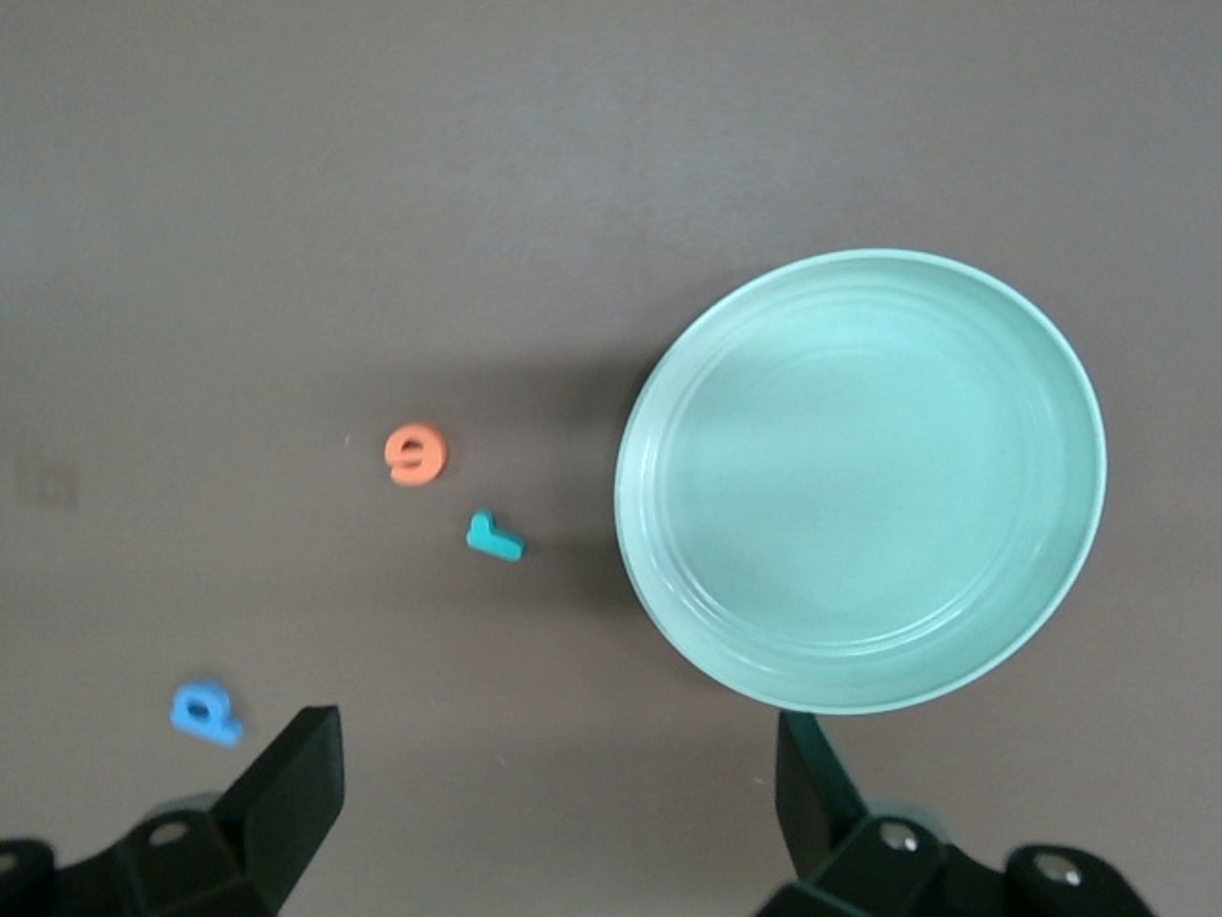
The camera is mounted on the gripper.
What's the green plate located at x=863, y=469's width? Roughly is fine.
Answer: 0.20 metres.
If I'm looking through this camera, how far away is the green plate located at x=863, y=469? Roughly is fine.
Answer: 0.32 metres.
